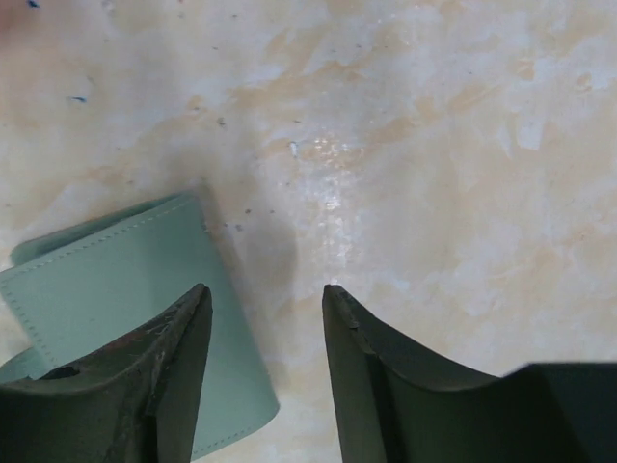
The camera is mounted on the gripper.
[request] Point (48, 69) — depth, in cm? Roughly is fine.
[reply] 15 centimetres.
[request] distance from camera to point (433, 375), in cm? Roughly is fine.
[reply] 7 centimetres.
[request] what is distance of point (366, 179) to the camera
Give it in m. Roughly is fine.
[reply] 0.18 metres.
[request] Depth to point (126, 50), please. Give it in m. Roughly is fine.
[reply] 0.15 metres.
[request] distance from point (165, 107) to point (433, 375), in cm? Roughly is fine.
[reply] 14 centimetres.
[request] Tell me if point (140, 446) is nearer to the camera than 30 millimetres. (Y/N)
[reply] N.
